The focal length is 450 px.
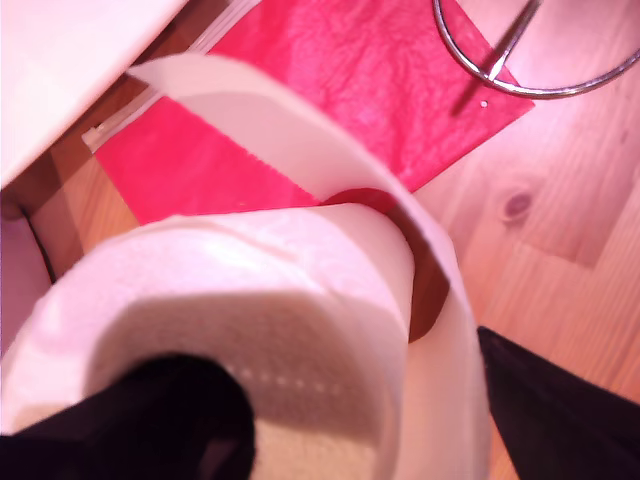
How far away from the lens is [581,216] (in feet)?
0.891

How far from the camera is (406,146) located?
287 mm

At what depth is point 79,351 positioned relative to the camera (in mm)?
98

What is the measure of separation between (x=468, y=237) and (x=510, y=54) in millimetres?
112

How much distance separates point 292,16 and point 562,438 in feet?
0.927

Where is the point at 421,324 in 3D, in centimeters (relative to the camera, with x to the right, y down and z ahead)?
(6.2, 5.2, 29.6)

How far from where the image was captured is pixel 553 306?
0.278 meters

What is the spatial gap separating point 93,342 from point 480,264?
23.8 centimetres

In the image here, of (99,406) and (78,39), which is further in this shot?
(78,39)

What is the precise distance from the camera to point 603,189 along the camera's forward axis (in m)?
0.268

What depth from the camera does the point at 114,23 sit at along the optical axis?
260 mm

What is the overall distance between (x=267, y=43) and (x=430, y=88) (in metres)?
0.109

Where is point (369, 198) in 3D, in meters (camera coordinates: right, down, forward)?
(0.028, -0.031, 0.295)

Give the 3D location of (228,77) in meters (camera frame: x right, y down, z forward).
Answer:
(-0.066, -0.112, 0.303)

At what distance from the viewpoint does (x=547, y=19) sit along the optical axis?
0.878 ft

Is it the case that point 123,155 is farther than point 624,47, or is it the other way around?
point 123,155

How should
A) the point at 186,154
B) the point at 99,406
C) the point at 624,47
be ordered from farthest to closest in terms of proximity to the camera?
1. the point at 186,154
2. the point at 624,47
3. the point at 99,406

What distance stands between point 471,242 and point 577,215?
62 mm

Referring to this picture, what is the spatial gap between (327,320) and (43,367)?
0.064m

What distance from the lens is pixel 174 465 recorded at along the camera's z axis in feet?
0.339

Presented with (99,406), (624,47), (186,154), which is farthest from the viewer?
(186,154)

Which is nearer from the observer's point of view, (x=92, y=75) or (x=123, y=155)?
(x=92, y=75)

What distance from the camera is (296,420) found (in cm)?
9.4
